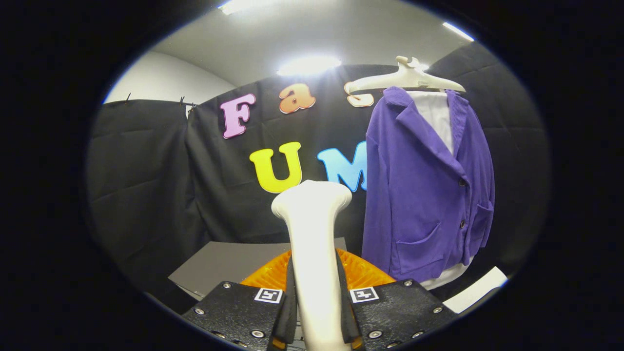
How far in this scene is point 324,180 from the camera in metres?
0.922

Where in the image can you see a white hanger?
(405, 80)

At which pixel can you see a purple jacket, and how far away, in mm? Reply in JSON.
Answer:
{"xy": [419, 195], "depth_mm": 296}

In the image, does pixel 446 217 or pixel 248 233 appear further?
pixel 248 233

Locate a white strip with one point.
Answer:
(475, 290)

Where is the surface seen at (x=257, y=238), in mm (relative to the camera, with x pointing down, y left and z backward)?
(421, 378, -929)

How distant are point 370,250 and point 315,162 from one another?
66.1 cm

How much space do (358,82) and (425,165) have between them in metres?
0.275

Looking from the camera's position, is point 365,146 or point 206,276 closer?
point 206,276

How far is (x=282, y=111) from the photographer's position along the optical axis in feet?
2.950

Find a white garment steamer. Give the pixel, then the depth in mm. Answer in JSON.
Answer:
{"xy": [314, 229], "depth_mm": 128}

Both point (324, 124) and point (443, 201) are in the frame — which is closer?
point (443, 201)

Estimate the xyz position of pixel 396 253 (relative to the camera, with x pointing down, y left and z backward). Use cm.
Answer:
(20.2, -19.8, -32.3)

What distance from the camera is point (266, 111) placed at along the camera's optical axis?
892 mm

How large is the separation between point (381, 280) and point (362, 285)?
0.014 m

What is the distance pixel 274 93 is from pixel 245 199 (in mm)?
810

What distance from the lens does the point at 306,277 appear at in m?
0.094

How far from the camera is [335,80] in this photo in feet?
2.798

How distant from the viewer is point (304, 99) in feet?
2.900

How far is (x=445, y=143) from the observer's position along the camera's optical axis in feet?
0.890

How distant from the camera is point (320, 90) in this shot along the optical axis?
2.854ft

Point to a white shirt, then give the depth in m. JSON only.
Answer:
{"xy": [437, 117], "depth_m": 0.272}
